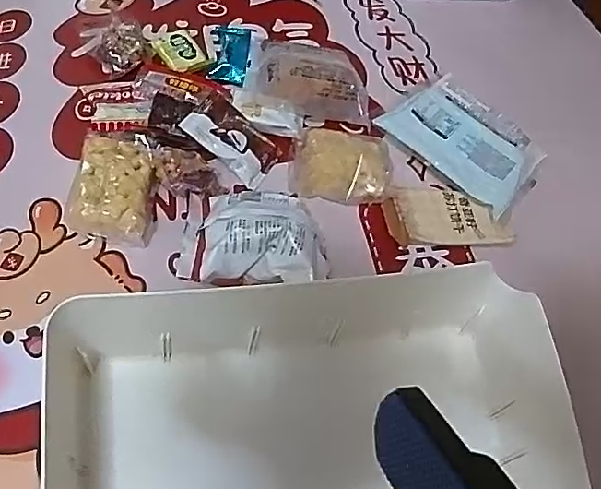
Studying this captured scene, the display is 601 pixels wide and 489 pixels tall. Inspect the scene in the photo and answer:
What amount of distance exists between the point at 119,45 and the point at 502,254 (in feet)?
1.343

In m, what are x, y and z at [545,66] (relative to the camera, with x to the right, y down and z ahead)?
(0.332, -0.218, 0.666)

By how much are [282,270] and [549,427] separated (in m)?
0.217

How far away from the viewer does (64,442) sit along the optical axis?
0.946 feet

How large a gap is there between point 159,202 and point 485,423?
0.310 meters

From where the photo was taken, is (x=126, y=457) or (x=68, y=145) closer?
(x=126, y=457)

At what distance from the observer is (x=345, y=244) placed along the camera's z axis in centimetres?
46.0

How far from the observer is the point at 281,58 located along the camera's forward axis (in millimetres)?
502

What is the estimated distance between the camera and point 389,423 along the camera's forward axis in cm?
11.3

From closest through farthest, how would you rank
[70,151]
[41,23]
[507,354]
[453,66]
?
1. [507,354]
2. [70,151]
3. [41,23]
4. [453,66]

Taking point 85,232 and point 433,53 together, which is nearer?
point 85,232

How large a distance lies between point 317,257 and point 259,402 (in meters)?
0.110

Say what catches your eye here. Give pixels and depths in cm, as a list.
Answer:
- light blue packet (460, 137): 51.0 cm
- white tray (229, 336): 36.8 cm
- cracker packet (446, 216): 47.8 cm
- silver packet (257, 239): 38.9 cm

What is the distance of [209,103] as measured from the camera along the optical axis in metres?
0.473

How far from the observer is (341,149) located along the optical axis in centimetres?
47.5

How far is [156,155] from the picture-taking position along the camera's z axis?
42.8cm

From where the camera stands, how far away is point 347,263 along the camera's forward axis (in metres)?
0.449

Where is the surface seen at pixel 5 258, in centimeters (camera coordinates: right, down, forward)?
(-22.5, 1.2, 39.2)
